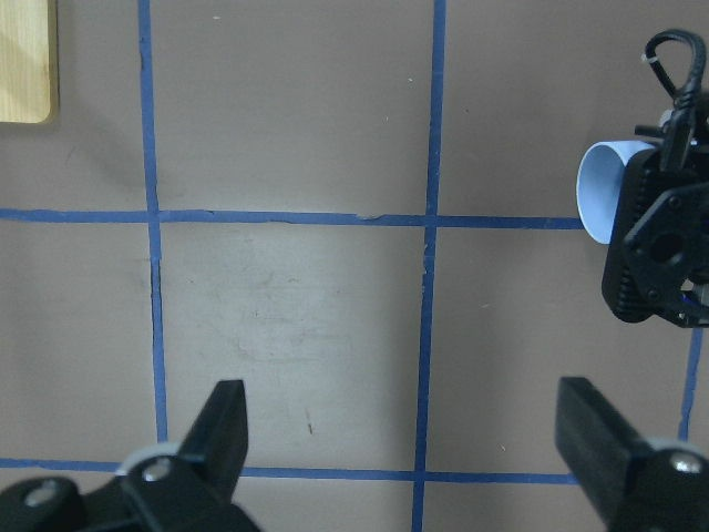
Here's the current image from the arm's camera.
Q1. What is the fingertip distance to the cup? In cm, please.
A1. About 33.5 cm.

